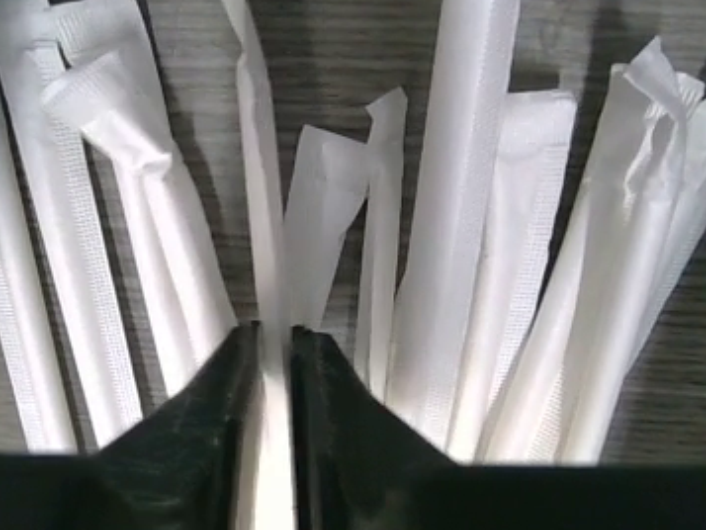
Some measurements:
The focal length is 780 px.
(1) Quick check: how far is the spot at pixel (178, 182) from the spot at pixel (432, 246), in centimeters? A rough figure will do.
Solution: The straight-line distance between the spot at pixel (178, 182) and the spot at pixel (432, 246) is 5 centimeters.
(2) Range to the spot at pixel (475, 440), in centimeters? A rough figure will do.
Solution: The z-distance from the camera to the spot at pixel (475, 440) is 16 centimeters.
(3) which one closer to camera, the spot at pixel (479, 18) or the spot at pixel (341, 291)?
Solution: Between the spot at pixel (479, 18) and the spot at pixel (341, 291), the lens is nearest to the spot at pixel (479, 18).
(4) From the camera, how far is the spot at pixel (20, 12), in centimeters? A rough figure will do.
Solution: Measured from the camera, the spot at pixel (20, 12) is 13 centimeters away.
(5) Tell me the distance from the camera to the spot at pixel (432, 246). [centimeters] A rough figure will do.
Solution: Measured from the camera, the spot at pixel (432, 246) is 14 centimeters away.
